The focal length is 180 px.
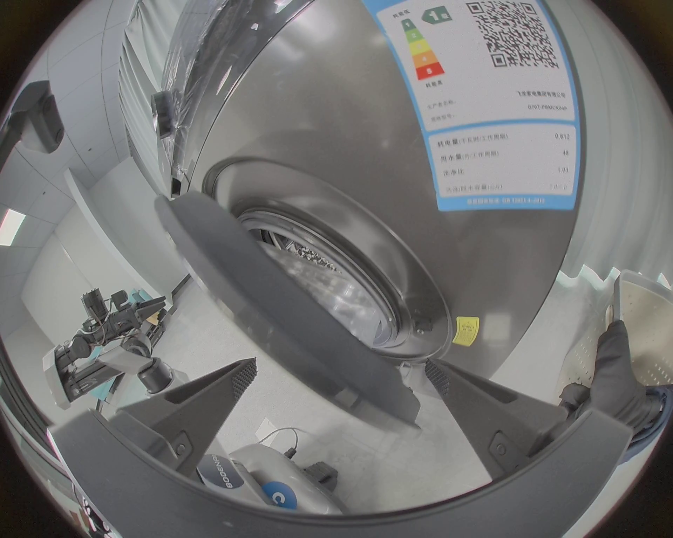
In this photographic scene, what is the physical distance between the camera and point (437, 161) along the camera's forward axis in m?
0.062

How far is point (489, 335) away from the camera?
0.118 metres

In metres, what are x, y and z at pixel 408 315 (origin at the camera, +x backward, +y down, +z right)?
(-0.176, 0.049, 0.073)

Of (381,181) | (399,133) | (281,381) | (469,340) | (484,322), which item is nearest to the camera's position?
(399,133)

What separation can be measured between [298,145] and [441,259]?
0.344 ft

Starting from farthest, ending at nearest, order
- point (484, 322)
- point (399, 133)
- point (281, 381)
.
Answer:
point (281, 381) → point (484, 322) → point (399, 133)

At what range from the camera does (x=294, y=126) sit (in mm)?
82

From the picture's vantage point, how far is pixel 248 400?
0.690m

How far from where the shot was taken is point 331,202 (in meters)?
0.117

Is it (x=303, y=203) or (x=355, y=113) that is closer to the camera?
(x=355, y=113)

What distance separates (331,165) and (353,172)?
0.013 m

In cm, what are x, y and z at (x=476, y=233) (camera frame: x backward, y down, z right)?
(-7.4, -1.7, 6.7)

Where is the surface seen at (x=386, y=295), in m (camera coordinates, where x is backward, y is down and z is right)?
(-0.173, 0.027, 0.049)

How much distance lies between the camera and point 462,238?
8.0 centimetres

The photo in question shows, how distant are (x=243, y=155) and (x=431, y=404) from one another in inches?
26.84

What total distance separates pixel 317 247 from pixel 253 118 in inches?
4.61

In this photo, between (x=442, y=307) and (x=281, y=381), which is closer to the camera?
(x=442, y=307)

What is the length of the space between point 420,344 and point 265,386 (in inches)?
31.72

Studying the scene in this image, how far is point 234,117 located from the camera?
0.298 feet

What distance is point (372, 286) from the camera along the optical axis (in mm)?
173

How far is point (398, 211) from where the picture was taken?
0.092 m

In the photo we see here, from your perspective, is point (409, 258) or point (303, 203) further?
point (303, 203)

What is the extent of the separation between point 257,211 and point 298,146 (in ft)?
0.381
